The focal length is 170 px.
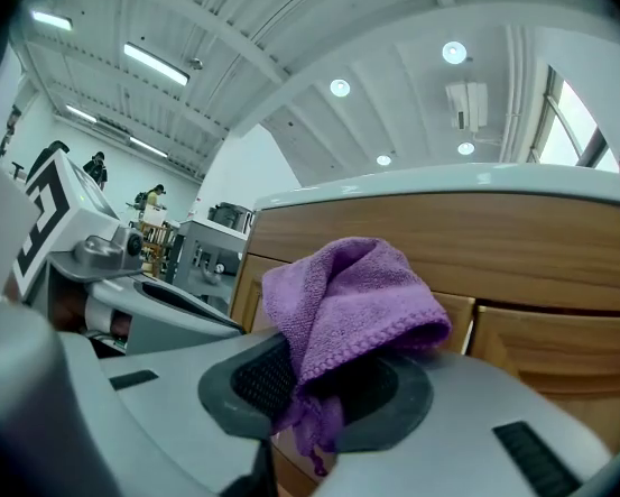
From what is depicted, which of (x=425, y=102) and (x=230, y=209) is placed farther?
(x=425, y=102)

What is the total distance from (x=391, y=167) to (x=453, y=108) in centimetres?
324.2

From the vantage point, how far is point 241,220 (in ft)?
8.144

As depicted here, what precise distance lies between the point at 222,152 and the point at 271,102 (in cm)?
126.6

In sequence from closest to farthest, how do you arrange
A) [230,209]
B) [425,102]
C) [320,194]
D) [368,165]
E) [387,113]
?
[320,194] → [230,209] → [425,102] → [387,113] → [368,165]

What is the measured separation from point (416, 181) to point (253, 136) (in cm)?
455.1

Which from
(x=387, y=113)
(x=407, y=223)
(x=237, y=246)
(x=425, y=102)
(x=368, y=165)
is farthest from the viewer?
(x=368, y=165)

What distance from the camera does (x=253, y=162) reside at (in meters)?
3.644

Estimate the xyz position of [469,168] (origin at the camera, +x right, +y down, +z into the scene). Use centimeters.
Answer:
(11.7, -5.8, 8.8)

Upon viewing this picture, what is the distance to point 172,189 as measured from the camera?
4.255 m

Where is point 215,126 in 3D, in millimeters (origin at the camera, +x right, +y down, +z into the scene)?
(-1876, -2377, 2658)

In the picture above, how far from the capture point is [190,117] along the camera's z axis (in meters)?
2.295

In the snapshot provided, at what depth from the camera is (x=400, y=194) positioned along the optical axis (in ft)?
0.402

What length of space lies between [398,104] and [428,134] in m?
1.466

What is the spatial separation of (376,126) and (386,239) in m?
6.671

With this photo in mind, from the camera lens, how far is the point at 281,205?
0.762 feet

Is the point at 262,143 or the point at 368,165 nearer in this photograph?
the point at 262,143

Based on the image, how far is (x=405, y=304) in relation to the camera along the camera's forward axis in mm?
72

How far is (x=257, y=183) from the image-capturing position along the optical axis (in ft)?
12.482

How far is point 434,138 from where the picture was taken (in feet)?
13.915

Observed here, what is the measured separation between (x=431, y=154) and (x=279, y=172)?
5554mm

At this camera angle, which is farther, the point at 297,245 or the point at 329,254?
the point at 297,245

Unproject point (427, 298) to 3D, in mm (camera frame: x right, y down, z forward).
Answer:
(60, 26, 74)
